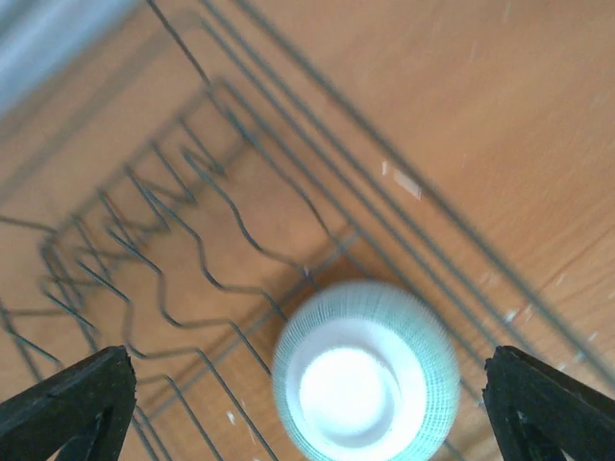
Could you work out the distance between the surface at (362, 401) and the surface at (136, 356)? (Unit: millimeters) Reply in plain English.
The distance of the surface at (362, 401) from the surface at (136, 356) is about 190 mm.
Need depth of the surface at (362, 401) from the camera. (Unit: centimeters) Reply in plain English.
Relative to the camera, the surface at (362, 401) sits at a depth of 17.5 cm.
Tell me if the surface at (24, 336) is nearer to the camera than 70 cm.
yes
